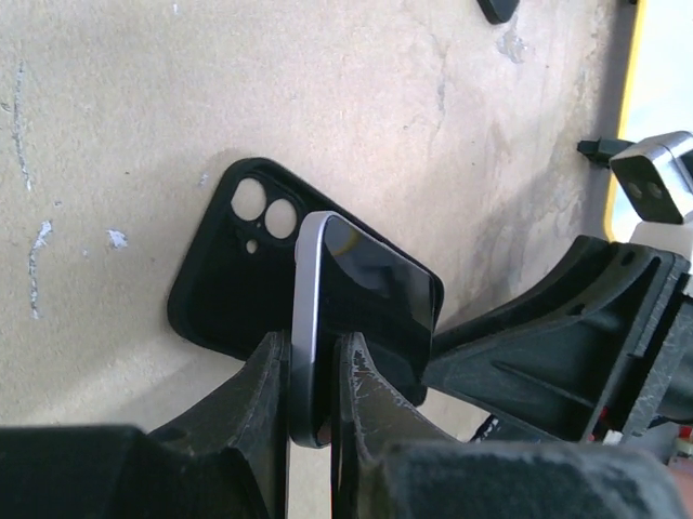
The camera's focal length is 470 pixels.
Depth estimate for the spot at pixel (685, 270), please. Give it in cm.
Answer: 20.7 cm
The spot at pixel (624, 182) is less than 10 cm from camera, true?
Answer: No
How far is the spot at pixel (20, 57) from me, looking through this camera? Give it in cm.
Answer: 13.1 cm
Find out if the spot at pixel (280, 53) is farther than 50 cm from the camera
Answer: No
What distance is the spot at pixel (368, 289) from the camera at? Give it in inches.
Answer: 7.1 in
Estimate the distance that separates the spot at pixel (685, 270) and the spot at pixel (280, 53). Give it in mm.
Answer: 200 mm
